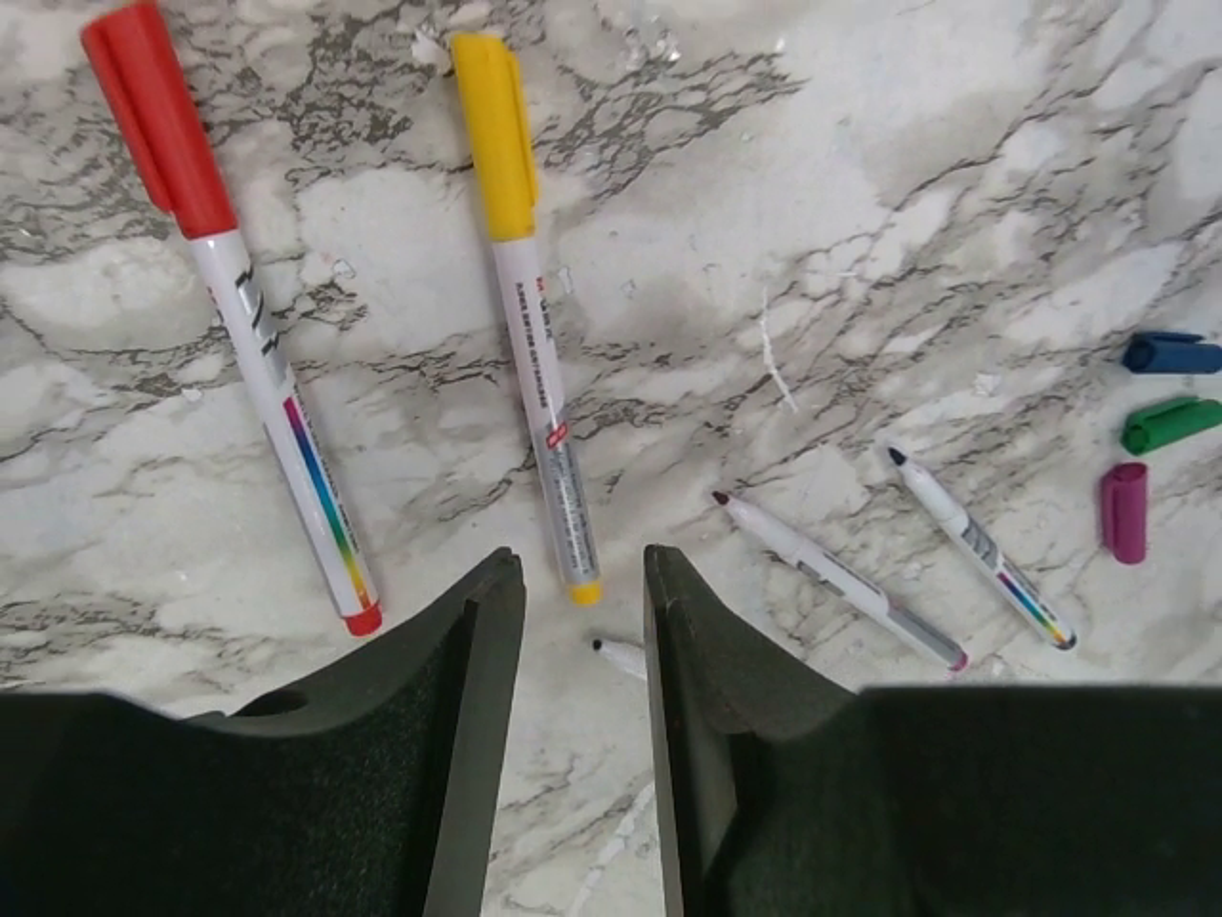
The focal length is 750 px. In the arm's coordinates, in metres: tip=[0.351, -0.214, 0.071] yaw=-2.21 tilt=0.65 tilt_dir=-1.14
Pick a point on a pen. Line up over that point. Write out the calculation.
Pen: pixel (617, 658)
Spot straight below the gripper: (518, 476)
Error right in the picture ≈ 0.026 m
Error up in the picture ≈ -0.059 m
Picture right, in the arm's axes = (cos(yaw), sin(yaw)) = (cos(-2.21), sin(-2.21)) = (-0.597, -0.803)
Picture up, in the arm's axes = (-sin(yaw), cos(yaw)) = (0.803, -0.597)
Move = error right × picture right + error up × picture up = 0.026 × (-0.597, -0.803) + (-0.059) × (0.803, -0.597) = (-0.063, 0.014) m
Goal = tip + move = (0.351, -0.214) + (-0.063, 0.014) = (0.288, -0.200) m
Length of the move = √((-0.063)² + 0.014²) = 0.065 m
Lined up before moving (within 0.02 m)? 0.065 ≥ 0.02, so no
